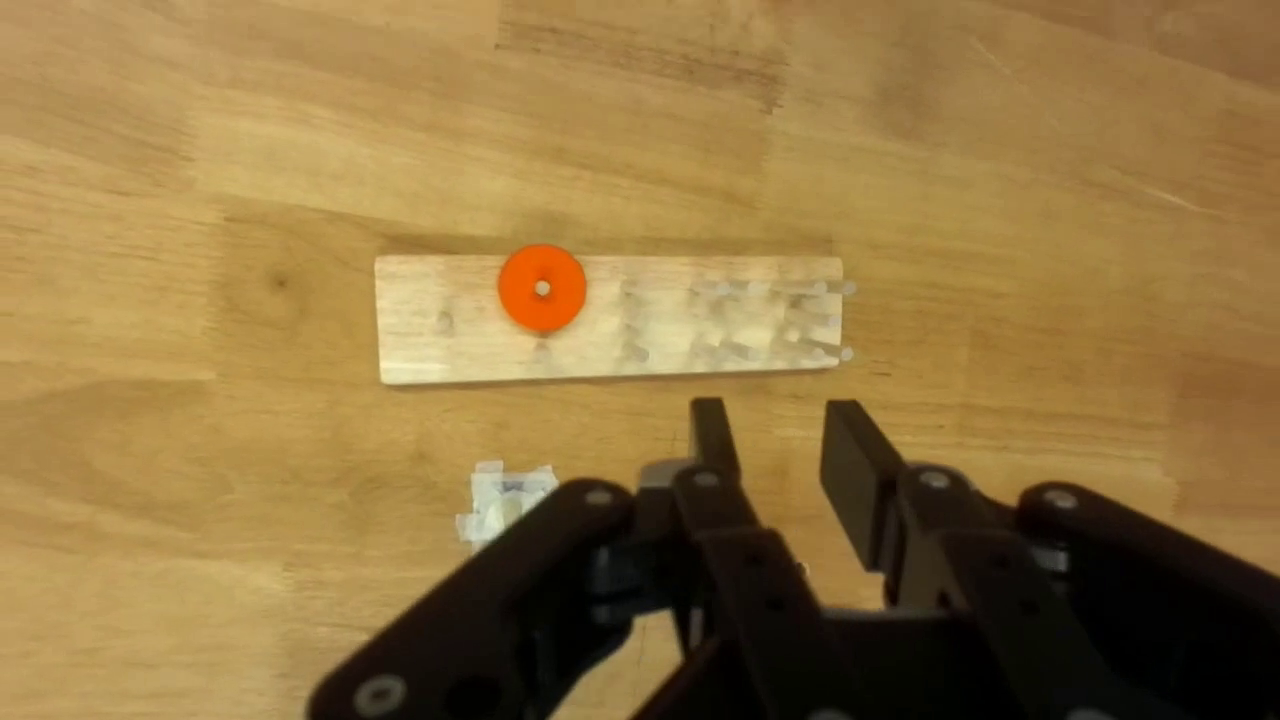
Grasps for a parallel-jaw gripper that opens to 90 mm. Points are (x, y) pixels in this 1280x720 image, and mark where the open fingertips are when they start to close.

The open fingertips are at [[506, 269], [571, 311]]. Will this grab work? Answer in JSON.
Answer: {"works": false, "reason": "too_narrow"}

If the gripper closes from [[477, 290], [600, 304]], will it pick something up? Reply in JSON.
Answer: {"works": true}

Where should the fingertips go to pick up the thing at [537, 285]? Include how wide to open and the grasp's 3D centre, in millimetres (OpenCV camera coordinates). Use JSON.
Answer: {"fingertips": [[522, 354], [560, 222]], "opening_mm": 62, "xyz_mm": [-46, -34, 329]}

